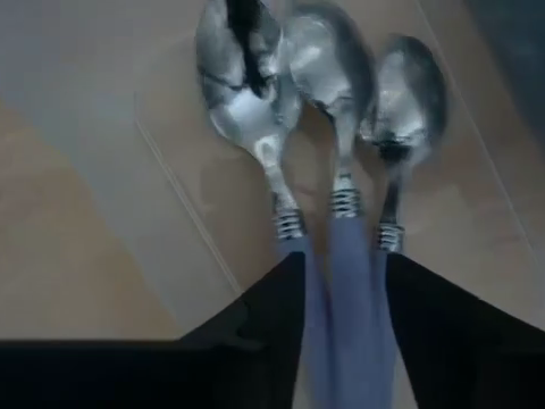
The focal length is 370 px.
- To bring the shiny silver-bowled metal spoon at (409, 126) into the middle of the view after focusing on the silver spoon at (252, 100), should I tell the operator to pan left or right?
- Right.
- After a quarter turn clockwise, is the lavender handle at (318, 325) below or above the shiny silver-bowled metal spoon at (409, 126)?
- Above.
